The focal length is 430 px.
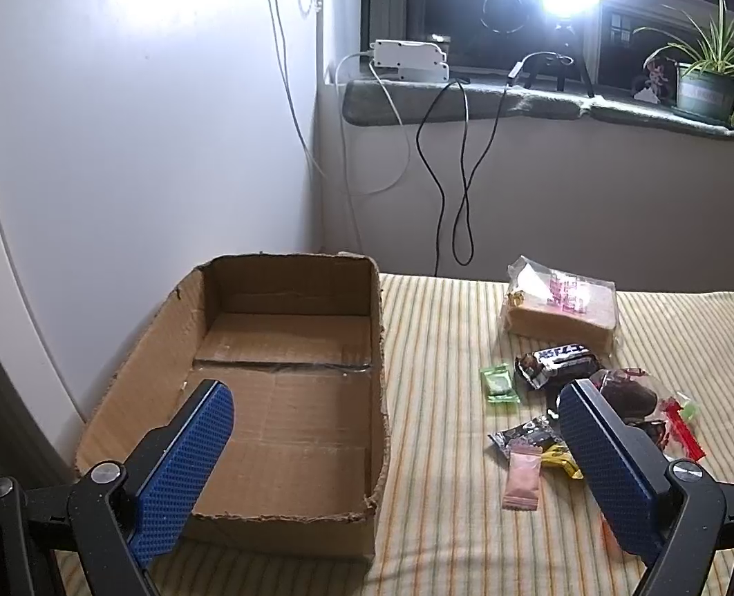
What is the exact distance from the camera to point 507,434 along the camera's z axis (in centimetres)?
28.0

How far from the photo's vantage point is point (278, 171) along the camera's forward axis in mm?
601

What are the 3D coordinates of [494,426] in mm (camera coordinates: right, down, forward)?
(93, 96, 295)

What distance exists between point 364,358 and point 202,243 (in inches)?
8.66

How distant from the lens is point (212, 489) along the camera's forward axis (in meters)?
0.24

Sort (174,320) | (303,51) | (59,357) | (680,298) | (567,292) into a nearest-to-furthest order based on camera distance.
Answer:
1. (59,357)
2. (174,320)
3. (567,292)
4. (680,298)
5. (303,51)

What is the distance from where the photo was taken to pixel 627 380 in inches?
9.70

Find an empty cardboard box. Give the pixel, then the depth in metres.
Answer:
(279, 413), 0.305 metres

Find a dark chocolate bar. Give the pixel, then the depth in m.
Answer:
[556,364], 0.320 m

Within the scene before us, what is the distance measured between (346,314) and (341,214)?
1.443 ft

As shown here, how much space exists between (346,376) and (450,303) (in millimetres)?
150

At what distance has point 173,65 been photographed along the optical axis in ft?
1.05

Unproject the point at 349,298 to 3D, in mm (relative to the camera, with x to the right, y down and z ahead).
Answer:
(-17, 0, 404)

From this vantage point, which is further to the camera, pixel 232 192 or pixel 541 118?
pixel 541 118

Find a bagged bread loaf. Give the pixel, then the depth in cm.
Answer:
[562, 306], 36.2 cm

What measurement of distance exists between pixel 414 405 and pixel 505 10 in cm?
146.4

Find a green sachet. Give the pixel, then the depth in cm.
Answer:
[500,382], 32.7 cm

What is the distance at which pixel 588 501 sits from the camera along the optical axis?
0.23 m

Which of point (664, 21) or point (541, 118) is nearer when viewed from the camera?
point (541, 118)

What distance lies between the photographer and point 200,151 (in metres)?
0.40

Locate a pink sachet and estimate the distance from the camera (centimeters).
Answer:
(522,482), 24.4 centimeters

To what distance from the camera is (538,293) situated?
0.38m
